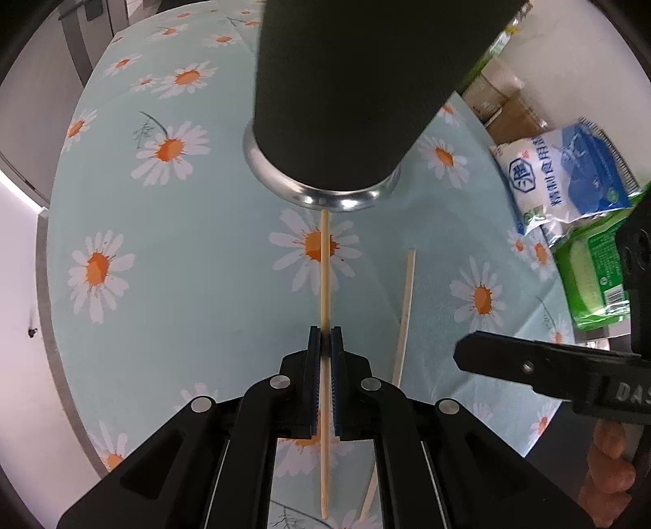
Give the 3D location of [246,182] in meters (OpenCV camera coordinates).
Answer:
(-0.052, -0.057, 0.148)

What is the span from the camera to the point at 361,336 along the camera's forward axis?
5.54 inches

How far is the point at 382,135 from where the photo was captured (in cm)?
10.4

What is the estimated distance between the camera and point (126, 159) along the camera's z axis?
13.1 centimetres

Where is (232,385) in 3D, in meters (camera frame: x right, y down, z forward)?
(-0.051, 0.060, 0.118)

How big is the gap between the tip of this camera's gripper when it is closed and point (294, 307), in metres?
0.02

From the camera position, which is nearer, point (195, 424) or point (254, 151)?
point (195, 424)

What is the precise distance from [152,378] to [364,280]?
0.14 m

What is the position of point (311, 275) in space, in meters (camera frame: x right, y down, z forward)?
(-0.009, 0.002, 0.143)

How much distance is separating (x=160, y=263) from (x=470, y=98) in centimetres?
36.9

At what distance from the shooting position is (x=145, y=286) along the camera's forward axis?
118 millimetres

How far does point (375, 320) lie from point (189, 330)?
4.19 inches

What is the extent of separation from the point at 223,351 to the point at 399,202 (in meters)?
0.15

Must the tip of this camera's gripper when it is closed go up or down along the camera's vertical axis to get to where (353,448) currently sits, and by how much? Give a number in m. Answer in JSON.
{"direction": "down", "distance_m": 0.070}

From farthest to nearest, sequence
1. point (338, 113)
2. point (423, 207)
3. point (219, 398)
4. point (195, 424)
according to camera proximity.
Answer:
1. point (423, 207)
2. point (219, 398)
3. point (338, 113)
4. point (195, 424)

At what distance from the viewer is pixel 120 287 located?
4.45 inches

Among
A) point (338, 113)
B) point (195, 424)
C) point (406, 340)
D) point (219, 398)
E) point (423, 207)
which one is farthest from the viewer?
point (423, 207)

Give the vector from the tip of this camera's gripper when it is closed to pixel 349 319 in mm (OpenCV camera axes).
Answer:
(13, -8, 11)

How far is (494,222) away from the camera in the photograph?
19.5 cm

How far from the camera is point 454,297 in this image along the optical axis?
0.16 metres

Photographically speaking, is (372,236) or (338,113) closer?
(338,113)

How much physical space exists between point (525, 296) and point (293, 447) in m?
0.23

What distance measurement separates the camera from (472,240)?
18.1cm

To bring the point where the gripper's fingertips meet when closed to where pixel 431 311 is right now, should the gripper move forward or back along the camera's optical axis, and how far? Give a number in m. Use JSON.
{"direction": "forward", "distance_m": 0.025}

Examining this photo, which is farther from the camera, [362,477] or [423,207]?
[423,207]

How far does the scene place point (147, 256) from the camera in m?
0.12

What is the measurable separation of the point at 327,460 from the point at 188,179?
0.19 meters
